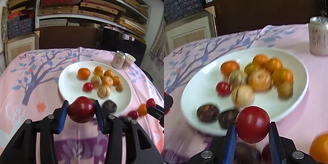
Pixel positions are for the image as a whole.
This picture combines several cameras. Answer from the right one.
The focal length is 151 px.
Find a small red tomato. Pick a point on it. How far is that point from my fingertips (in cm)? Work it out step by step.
Where the fingertips would meet: at (254, 129), depth ~ 12.9 cm
Small red tomato: at (252, 126), depth ~ 11.3 cm
Forward = object depth - fingertip depth = 11.3 - 12.9 = -1.6 cm
Right of the fingertips ~ -0.1 cm
Down from the fingertips ~ -0.8 cm
Straight-line distance = sqrt(forward**2 + right**2 + down**2) = sqrt((-1.6)**2 + (-0.1)**2 + (-0.8)**2) = 1.8 cm
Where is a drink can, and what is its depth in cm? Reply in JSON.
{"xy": [320, 35], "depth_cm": 32.5}
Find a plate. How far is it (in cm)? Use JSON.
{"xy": [297, 73], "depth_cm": 28.8}
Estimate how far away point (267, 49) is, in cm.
36.8
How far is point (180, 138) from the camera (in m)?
0.252
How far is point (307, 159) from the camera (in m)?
0.070
